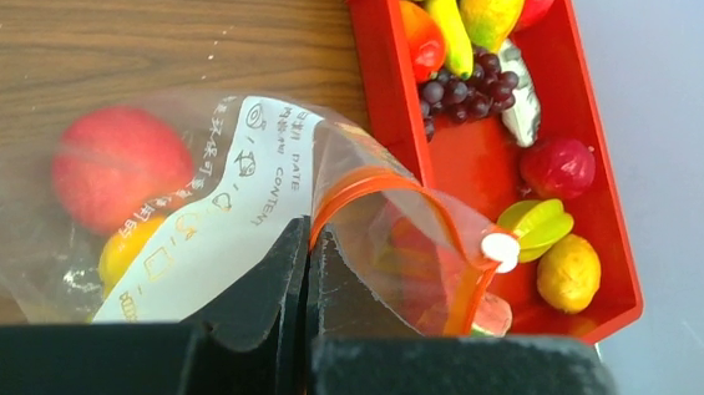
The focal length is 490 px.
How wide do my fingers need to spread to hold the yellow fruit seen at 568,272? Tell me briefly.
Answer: Around 7.7 cm, I'd say.
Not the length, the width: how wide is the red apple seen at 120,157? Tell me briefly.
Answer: About 7.4 cm.
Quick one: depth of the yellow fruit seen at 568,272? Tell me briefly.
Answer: Around 50.6 cm.
